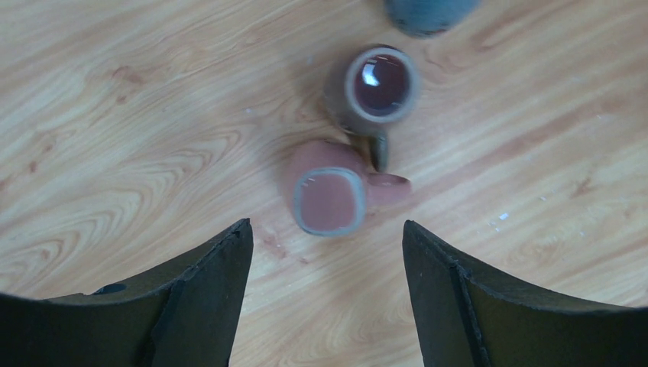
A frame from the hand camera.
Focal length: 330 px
- What's farther from the viewpoint: the brown mug at (379, 84) or pixel (260, 137)?
[1] pixel (260, 137)
[2] the brown mug at (379, 84)
- [1] pixel (260, 137)
- What's the depth of the pink mug at (330, 200) in this frame?
[1] 87.4 cm
[2] 41.6 cm
[3] 19.8 cm
- [3] 19.8 cm
- Looking at this photo, what's the depth of pixel (280, 154)?
[1] 57.5 cm
[2] 13.6 cm
[3] 28.0 cm
- [3] 28.0 cm
- What's the z-distance of pixel (273, 207) from the camera?
[1] 15.7 cm
[2] 28.9 cm
[3] 8.6 cm
[4] 4.7 cm
- [2] 28.9 cm
- How far is pixel (62, 16) from me, looking through this camera?
[1] 53.2 cm
[2] 25.1 cm
- [2] 25.1 cm
- Find the depth of pixel (141, 160).
[1] 15.9 cm
[2] 9.2 cm
[3] 27.6 cm
- [3] 27.6 cm
- Find the depth of pixel (484, 261).
[1] 61.6 cm
[2] 30.7 cm
[3] 15.3 cm
- [2] 30.7 cm
- Distance between pixel (260, 137) and the pink mug at (330, 200) please
[1] 10.9 cm
[2] 6.3 cm
- [1] 10.9 cm
